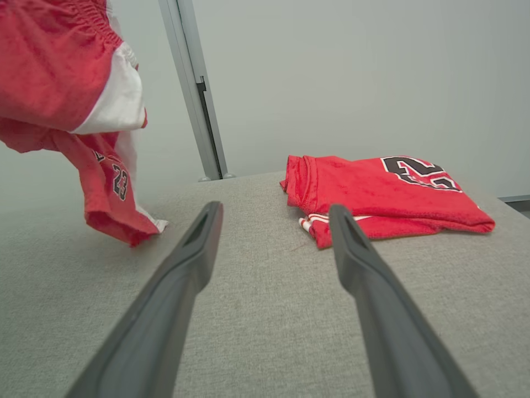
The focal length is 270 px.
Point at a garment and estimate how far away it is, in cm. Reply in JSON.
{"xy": [404, 198], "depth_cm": 29.9}
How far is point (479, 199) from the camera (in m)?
0.337
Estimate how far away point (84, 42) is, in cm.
19.3
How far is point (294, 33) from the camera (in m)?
0.592
